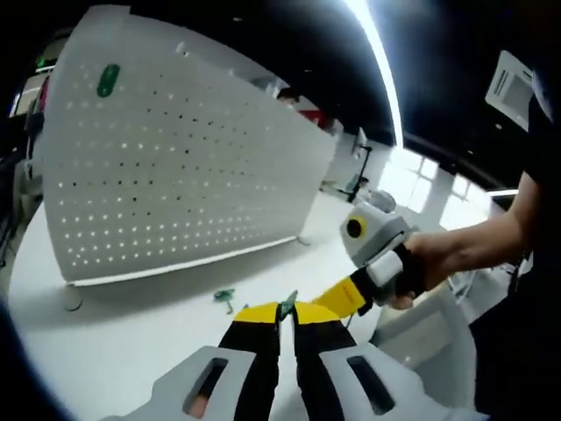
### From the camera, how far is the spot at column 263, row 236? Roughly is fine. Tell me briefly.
The spot at column 263, row 236 sits about 51 cm away.

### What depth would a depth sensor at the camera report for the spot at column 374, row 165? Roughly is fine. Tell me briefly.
Roughly 470 cm from the viewpoint.

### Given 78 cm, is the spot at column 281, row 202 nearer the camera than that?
Yep

